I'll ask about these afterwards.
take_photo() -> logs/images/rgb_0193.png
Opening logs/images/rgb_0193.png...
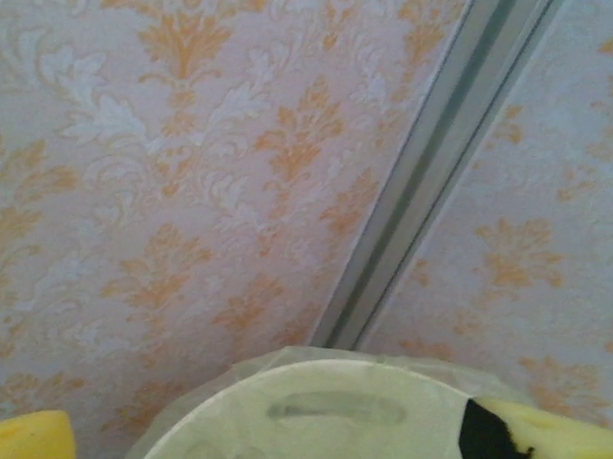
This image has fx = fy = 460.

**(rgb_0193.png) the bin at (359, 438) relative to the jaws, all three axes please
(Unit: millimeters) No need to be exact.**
right by 61 mm, then down by 166 mm, then forward by 146 mm

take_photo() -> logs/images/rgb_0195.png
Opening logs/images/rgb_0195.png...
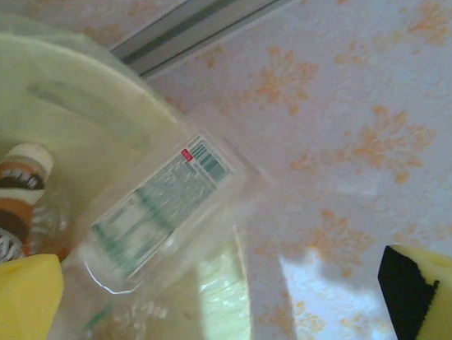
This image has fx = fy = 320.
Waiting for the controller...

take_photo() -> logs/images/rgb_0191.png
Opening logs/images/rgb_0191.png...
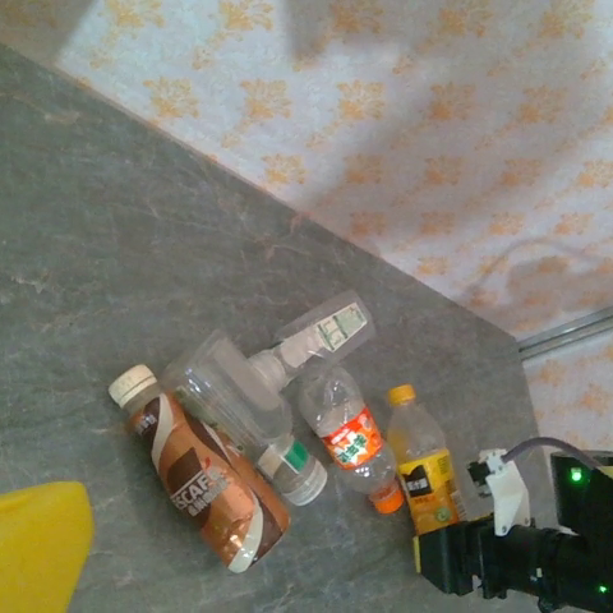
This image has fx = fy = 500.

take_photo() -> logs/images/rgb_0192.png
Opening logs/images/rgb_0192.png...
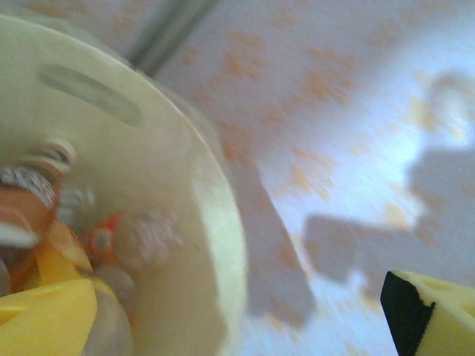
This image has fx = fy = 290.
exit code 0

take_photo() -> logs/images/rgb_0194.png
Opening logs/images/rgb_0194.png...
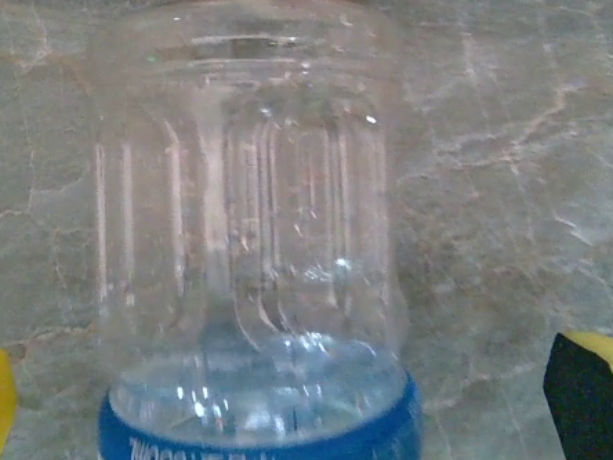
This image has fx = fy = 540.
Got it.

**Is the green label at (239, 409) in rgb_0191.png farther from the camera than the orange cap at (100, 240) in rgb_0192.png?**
yes

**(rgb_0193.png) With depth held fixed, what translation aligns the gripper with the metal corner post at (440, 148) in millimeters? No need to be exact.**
right by 107 mm, then up by 8 mm

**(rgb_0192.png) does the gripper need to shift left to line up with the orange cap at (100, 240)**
yes

